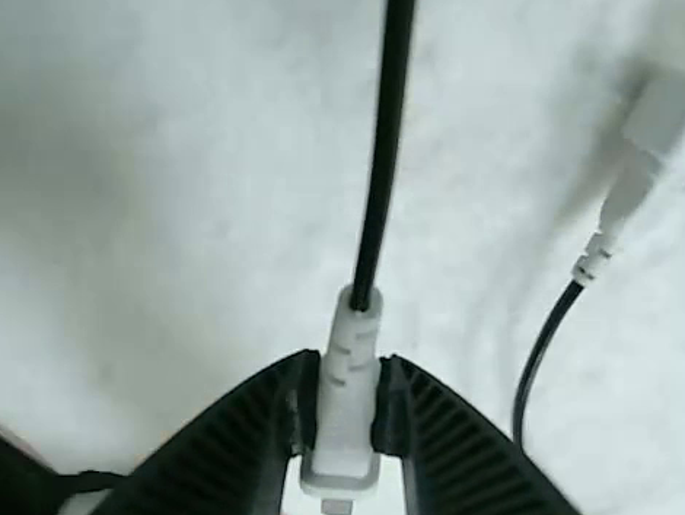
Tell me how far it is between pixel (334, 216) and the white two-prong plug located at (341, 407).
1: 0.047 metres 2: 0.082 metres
2

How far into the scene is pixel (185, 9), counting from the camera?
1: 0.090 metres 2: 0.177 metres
2

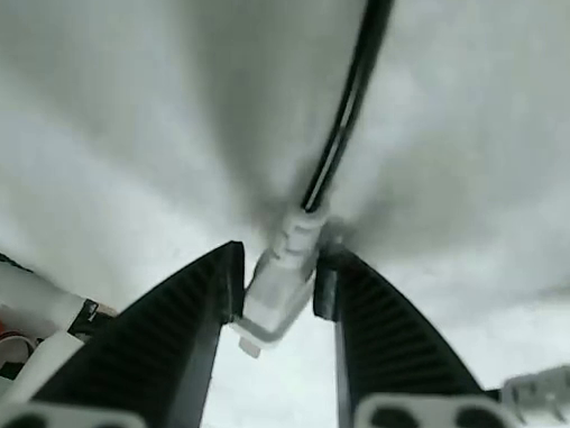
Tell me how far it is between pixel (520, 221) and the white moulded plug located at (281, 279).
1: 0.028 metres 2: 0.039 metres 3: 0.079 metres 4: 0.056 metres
4

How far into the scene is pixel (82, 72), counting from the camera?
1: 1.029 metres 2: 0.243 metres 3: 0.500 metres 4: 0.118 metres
4

